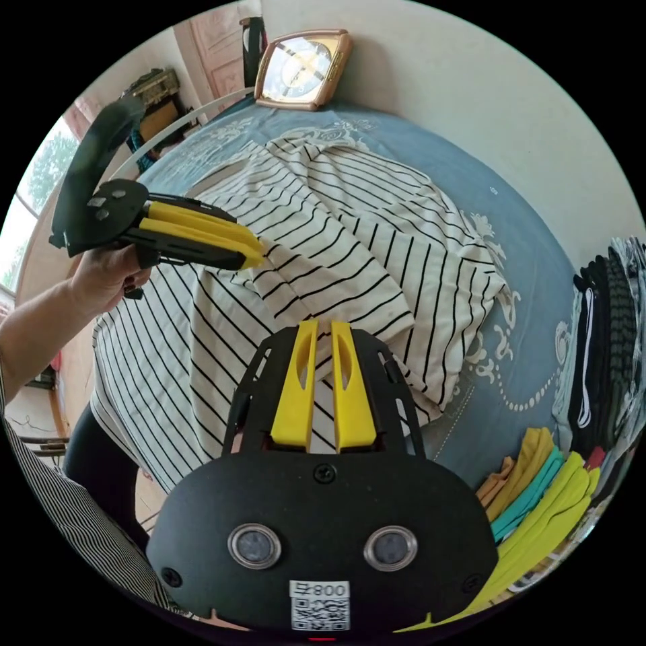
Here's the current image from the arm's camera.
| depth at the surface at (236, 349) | 240 mm |
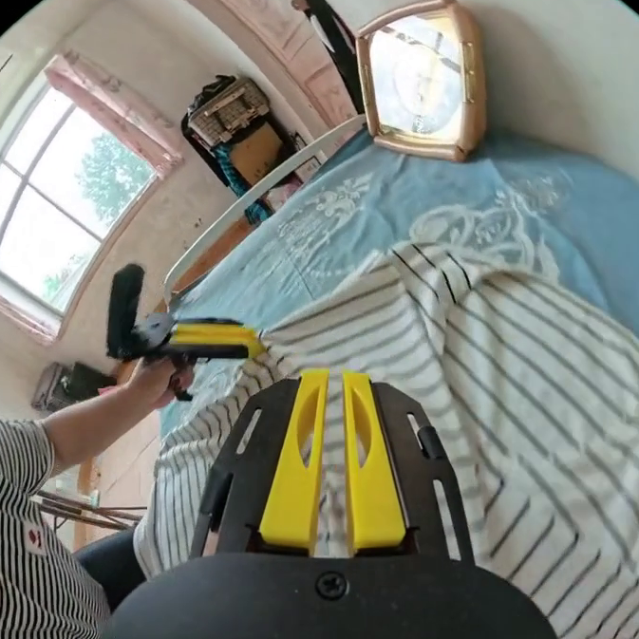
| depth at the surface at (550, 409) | 192 mm |
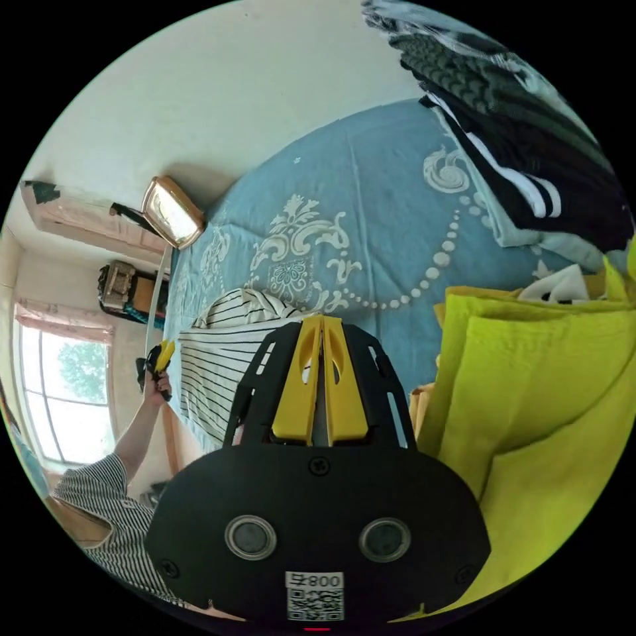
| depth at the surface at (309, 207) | 370 mm |
